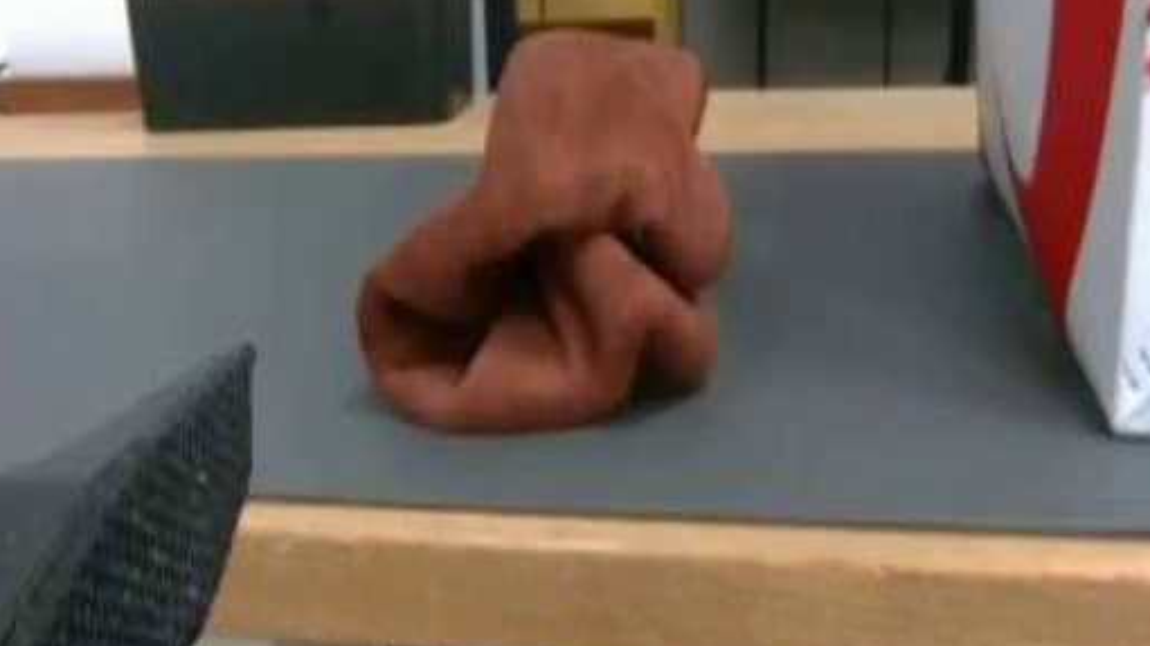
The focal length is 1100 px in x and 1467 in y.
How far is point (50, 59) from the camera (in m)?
0.959
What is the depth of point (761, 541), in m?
0.244
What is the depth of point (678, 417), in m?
0.301
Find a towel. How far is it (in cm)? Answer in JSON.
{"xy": [538, 302], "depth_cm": 30.6}
